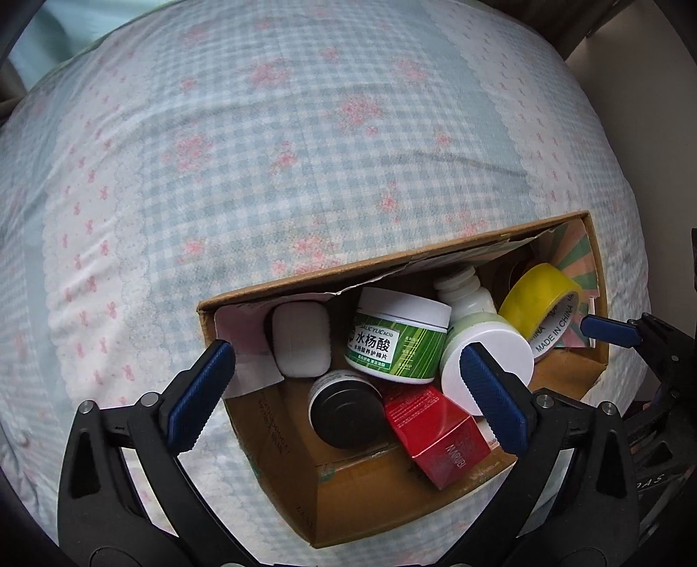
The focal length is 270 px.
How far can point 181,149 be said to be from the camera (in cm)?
20.0

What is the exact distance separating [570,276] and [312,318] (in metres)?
0.26

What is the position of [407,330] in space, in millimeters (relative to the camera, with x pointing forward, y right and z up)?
(156, 36, -38)

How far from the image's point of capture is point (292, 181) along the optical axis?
0.708ft

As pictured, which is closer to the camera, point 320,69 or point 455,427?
point 455,427

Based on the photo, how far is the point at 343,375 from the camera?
7.23 inches

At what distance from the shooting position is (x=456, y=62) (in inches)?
10.76

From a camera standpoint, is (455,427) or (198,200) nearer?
(455,427)

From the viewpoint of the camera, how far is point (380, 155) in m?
0.23

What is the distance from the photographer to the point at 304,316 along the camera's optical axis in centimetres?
19.3

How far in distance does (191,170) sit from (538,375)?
38.9 centimetres

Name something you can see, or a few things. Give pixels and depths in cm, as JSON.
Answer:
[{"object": "white case", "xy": [301, 345], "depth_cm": 19.0}, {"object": "bed", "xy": [305, 153], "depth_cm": 22.0}, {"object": "box", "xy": [392, 266], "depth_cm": 12.9}]

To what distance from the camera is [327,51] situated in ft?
0.78

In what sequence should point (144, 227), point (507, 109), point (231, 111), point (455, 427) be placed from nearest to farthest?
point (455, 427) < point (144, 227) < point (231, 111) < point (507, 109)

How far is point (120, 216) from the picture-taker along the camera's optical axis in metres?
0.18

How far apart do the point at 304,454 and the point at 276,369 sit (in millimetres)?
79

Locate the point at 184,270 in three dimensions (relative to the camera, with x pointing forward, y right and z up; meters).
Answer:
(0.192, -0.135, -0.003)

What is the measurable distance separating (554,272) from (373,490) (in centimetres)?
23.7
